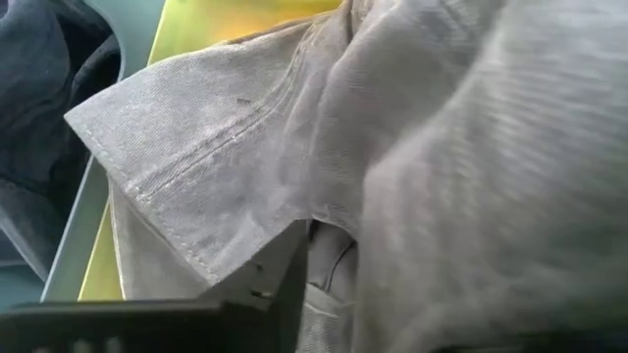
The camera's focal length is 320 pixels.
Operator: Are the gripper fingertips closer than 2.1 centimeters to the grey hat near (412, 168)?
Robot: no
